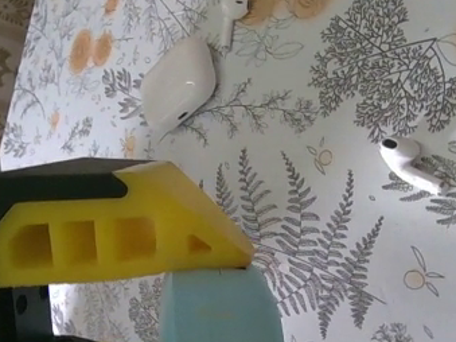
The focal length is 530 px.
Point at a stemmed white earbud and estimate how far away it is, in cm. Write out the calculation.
Pixel: (413, 163)
Endpoints: (391, 138), (428, 191)
Apparent span = √((428 − 391)² + (191 − 138)²) = 65 px
Actual span ≈ 2.6 cm
Distance from the camera = focal length × actual span ÷ apparent span = 530 × 2.6 ÷ 65 = 21.2 cm
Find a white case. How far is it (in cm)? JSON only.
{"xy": [179, 82], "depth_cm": 32.1}
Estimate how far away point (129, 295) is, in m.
0.37
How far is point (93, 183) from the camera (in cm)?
11.9
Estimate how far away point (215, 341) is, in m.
0.11
